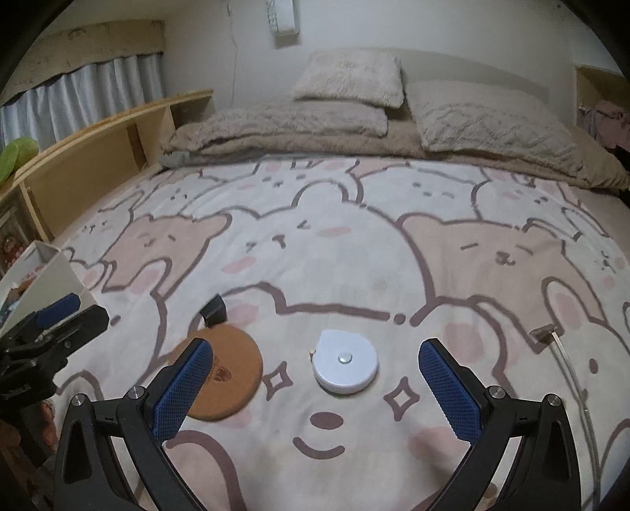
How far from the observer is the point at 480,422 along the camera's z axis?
0.052 metres

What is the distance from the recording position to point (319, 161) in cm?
59.8

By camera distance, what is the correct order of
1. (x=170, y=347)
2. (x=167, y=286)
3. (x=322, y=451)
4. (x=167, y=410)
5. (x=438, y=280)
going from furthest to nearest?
(x=167, y=286)
(x=438, y=280)
(x=170, y=347)
(x=322, y=451)
(x=167, y=410)

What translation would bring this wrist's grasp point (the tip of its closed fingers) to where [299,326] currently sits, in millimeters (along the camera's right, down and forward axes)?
(-18, 16, 93)

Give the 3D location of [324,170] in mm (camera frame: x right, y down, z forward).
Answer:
(17, -238, 540)

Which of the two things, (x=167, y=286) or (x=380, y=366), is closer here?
(x=380, y=366)

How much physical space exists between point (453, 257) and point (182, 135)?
0.983 meters

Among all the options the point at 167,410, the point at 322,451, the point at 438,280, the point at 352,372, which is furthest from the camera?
the point at 438,280

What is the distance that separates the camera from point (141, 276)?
0.319m

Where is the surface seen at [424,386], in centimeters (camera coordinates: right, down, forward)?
(8.3, 9.0, 16.1)

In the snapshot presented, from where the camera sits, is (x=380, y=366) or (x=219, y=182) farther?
(x=219, y=182)

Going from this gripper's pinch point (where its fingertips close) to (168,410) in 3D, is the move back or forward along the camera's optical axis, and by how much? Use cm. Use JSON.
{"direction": "back", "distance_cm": 6.8}

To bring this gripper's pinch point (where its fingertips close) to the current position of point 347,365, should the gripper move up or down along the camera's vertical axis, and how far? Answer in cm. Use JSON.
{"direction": "down", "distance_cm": 3.5}

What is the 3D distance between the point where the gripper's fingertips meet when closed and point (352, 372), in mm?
60

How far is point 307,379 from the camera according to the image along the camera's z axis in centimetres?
18.0

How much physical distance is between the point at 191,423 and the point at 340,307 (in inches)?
6.93

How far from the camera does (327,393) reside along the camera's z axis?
0.554 ft

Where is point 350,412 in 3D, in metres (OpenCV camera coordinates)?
(0.024, 0.103, 0.154)

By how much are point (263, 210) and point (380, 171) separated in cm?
27.8

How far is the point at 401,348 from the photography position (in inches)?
7.54

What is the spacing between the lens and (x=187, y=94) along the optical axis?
77.9 cm

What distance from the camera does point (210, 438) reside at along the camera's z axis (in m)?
0.141

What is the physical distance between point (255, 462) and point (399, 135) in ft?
2.487

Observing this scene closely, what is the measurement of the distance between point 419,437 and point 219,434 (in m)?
0.148

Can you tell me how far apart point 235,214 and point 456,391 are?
0.438 m

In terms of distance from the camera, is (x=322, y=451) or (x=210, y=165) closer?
(x=322, y=451)

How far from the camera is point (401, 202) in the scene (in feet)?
1.263
